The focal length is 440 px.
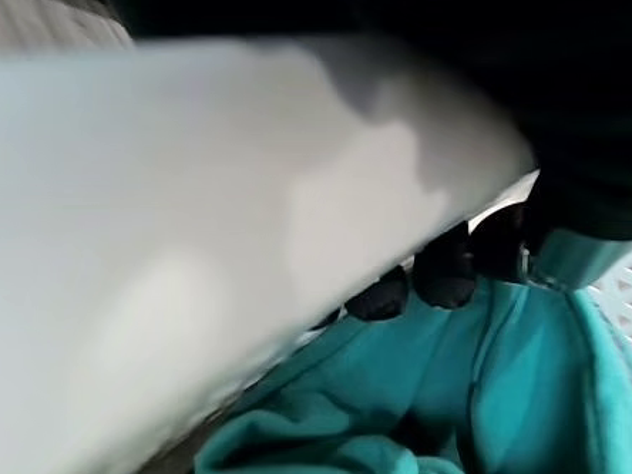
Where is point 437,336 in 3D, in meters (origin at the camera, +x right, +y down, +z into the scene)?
(0.036, 0.030, 0.129)

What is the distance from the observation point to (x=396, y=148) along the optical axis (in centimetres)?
6.5

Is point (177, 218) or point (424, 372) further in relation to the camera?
point (424, 372)

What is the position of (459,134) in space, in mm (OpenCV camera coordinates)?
(23, -16, 70)

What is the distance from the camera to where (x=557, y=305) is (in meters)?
0.123

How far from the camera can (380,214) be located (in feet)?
0.211

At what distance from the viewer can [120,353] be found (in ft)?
0.156

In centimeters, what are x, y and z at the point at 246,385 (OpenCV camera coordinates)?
(-1.0, 2.1, 6.3)

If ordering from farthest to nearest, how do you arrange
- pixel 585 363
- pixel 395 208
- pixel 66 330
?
pixel 585 363 → pixel 395 208 → pixel 66 330

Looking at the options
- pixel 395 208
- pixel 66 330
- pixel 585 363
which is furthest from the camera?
pixel 585 363

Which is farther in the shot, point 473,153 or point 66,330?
point 473,153

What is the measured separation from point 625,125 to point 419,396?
86 mm

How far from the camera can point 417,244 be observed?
0.071 m

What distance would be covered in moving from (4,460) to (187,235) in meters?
0.027

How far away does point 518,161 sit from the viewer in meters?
0.078

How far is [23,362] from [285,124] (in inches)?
1.47

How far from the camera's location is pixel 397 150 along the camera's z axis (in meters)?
0.065

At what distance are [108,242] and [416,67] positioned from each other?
0.158ft

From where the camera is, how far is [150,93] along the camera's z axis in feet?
0.163

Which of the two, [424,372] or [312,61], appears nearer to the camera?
[312,61]

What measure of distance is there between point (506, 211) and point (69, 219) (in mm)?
91

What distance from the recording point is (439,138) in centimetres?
6.8
